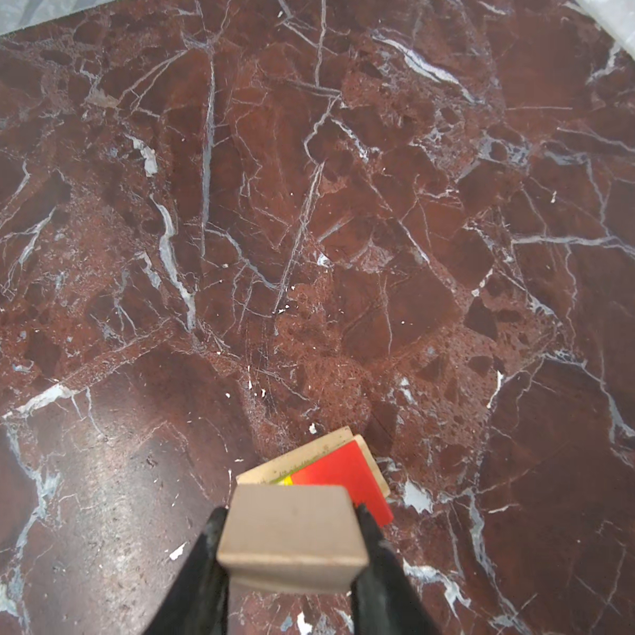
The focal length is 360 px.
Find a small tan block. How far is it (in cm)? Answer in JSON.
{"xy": [290, 547], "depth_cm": 7.4}
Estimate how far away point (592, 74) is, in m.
0.345
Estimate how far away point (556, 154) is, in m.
0.317
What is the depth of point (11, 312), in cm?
28.8
